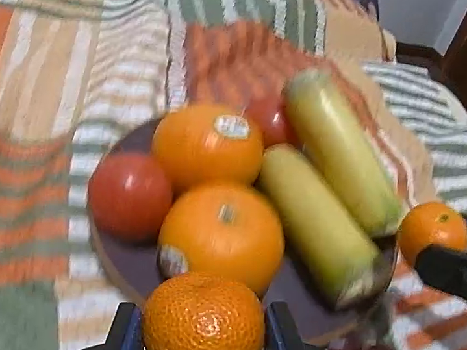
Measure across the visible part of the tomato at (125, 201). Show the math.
True span ~ 4.7 cm
Endpoints: (109, 235), (149, 154)
Span in pixels = sqrt((149 - 109)**2 + (235 - 154)**2) = 90 px
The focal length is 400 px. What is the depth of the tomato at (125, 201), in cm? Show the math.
Depth = focal length * true span / span in pixels = 400 * 4.7 / 90 = 20.9 cm
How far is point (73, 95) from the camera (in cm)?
30.1
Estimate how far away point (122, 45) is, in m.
0.328
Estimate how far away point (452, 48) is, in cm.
178.4
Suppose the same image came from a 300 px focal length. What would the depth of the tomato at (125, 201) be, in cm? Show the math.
Depth = focal length * true span / span in pixels = 300 * 4.7 / 90 = 15.7 cm
